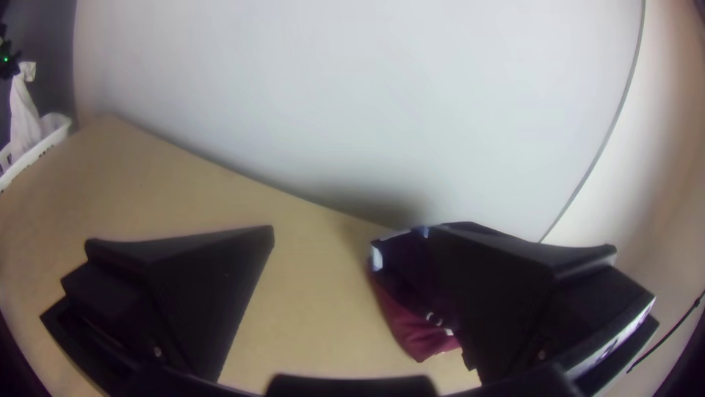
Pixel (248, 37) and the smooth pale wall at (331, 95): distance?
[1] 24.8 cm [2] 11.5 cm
1
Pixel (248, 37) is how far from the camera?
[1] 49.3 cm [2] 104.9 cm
1
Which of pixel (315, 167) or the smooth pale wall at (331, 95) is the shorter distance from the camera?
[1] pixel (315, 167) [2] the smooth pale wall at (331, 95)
2
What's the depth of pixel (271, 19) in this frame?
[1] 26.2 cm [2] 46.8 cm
2
